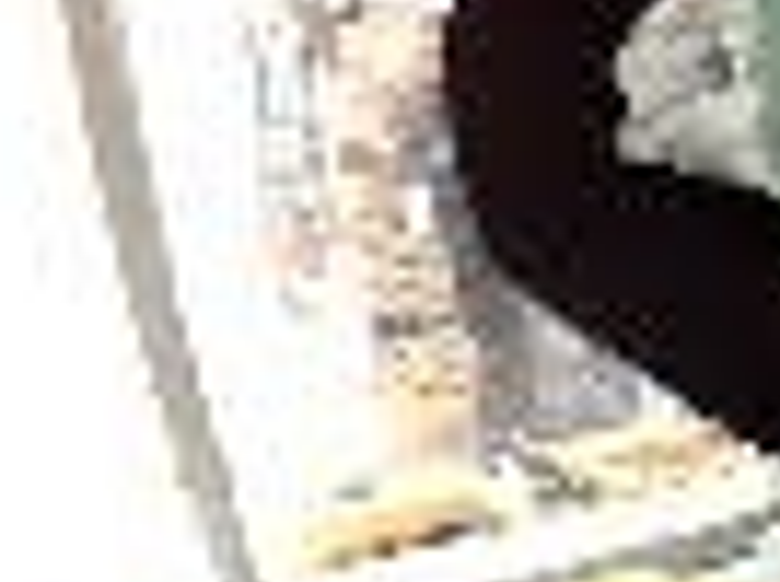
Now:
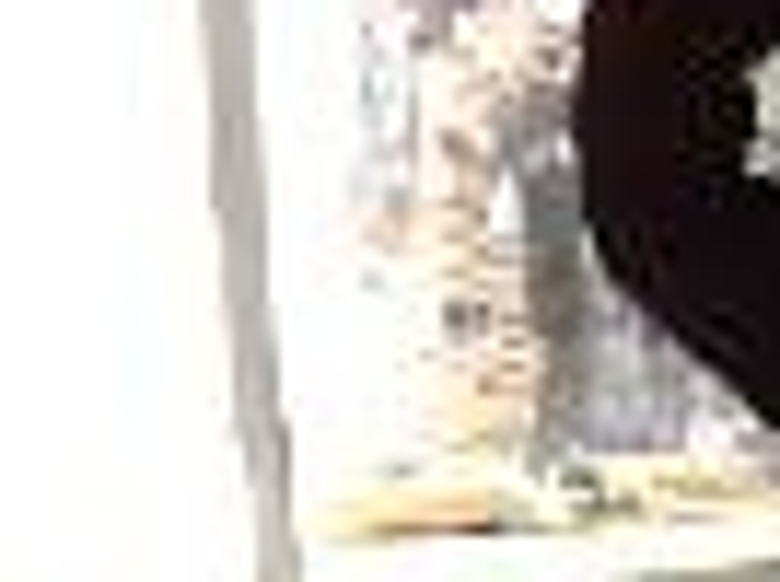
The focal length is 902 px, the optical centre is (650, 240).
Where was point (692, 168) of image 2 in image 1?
[589, 163]
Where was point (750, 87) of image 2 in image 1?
[616, 69]
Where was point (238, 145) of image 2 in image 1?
[138, 196]
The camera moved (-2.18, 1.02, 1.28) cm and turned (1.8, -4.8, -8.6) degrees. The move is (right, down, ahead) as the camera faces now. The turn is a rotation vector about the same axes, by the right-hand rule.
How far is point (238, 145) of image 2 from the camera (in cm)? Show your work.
Same point in image 1: (138, 196)
Lens distortion: too large to triangulate
Estimated depth ≈ 121.1 cm
